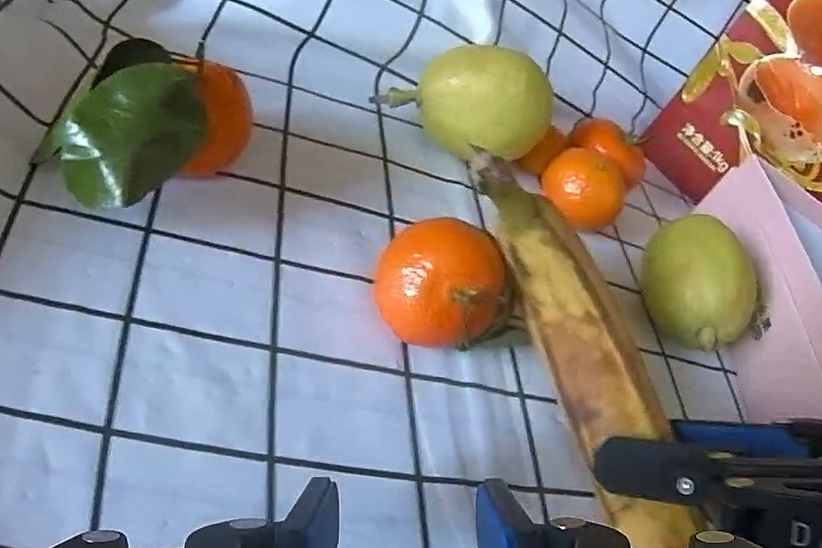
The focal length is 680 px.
1. If this image were projected onto a see-through screen, is the pink box @ [778, 231] on the left or right for viewers behind the screen?
left
2. With columns numbered from the right edge, is the column shift that would bring the pink box @ [778, 231] to the centre positive or negative?
positive
